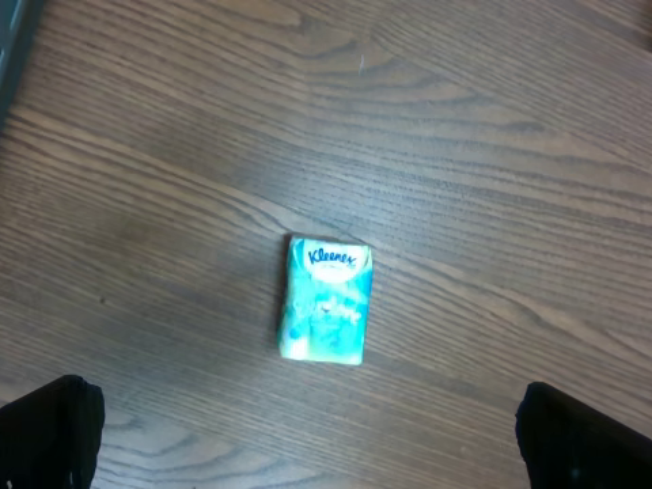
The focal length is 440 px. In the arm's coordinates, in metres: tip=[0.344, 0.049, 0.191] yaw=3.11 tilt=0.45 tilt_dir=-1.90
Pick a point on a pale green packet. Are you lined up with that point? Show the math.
Pale green packet: pixel (329, 266)
Going straight down, the gripper lands at: (262, 288)
Error right in the image: about 0.040 m
Error up in the image: about 0.016 m
Image right, in the arm's axes = (cos(yaw), sin(yaw)) = (cos(3.11), sin(3.11)) = (-1.000, 0.032)
Image up, in the arm's axes = (-sin(yaw), cos(yaw)) = (-0.032, -1.000)
Move = error right * image right + error up * image up = 0.040 * (-1.000, 0.032) + 0.016 * (-0.032, -1.000) = (-0.041, -0.015) m
Goal = tip + move = (0.344, 0.049) + (-0.041, -0.015) = (0.303, 0.034) m
Distance to move = sqrt((-0.041)^2 + (-0.015)^2) = 0.044 m
Lined up (within 0.02 m)? 0.044 >= 0.02, so no
